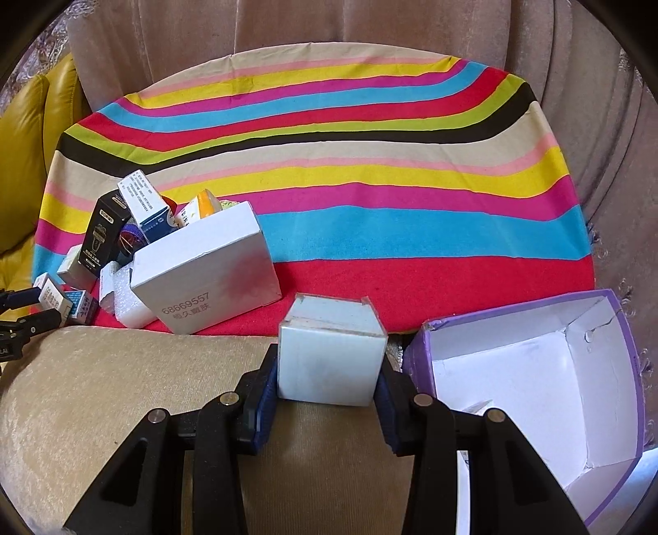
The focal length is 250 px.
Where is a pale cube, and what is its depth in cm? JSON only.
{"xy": [329, 362], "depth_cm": 9.4}
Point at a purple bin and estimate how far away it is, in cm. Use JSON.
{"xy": [428, 350], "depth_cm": 15.1}
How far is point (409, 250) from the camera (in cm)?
20.7
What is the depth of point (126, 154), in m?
0.33
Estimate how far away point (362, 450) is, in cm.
9.6
